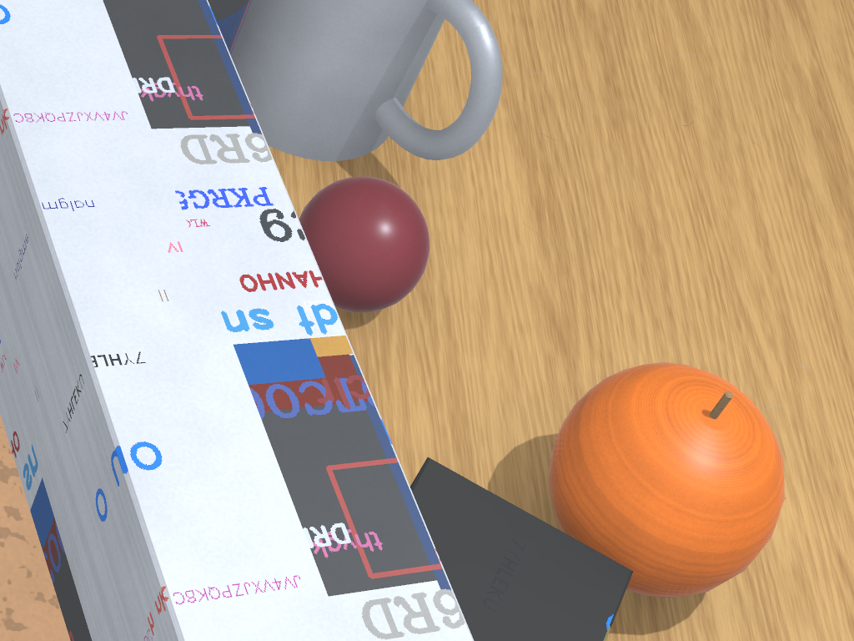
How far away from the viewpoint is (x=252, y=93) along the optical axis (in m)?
0.688

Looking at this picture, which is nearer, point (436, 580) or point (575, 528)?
point (436, 580)

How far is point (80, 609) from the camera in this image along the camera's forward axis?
421mm

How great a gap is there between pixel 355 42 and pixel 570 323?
0.119m

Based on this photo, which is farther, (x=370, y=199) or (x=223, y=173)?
(x=370, y=199)

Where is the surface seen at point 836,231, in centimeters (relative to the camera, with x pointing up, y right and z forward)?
(3.3, 15.3, 77.4)

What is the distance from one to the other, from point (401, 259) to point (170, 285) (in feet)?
0.704

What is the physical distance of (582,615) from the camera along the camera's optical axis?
579 millimetres

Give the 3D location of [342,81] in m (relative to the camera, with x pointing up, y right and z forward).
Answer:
(0.078, -0.028, 0.674)

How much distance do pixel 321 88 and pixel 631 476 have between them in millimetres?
176

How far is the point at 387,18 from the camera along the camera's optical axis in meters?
0.655

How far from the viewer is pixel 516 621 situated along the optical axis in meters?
0.570

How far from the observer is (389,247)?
2.076 ft

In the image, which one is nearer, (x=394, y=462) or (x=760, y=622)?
(x=394, y=462)

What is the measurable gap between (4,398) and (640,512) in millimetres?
204

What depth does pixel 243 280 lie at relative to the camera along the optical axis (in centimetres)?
43.4

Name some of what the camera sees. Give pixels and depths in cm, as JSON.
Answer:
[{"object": "mug", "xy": [359, 74], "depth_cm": 67.2}]

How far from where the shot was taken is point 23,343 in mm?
441
